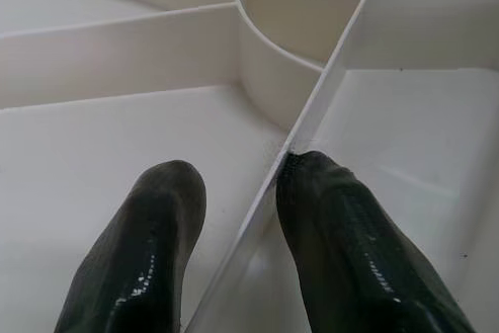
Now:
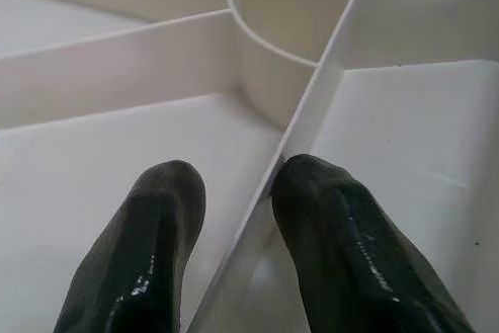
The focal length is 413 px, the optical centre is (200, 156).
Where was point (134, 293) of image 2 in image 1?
on the gripper
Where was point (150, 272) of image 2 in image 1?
on the gripper
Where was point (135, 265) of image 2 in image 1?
on the gripper
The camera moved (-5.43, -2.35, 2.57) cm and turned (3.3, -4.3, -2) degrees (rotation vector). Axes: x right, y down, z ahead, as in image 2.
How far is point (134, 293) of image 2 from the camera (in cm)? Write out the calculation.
Match in image 1: it moves with the camera, so can't triangulate
Estimated depth ≈ 5.8 cm
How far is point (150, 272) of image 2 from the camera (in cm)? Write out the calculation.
Match in image 1: it moves with the camera, so can't triangulate
Estimated depth ≈ 6.1 cm
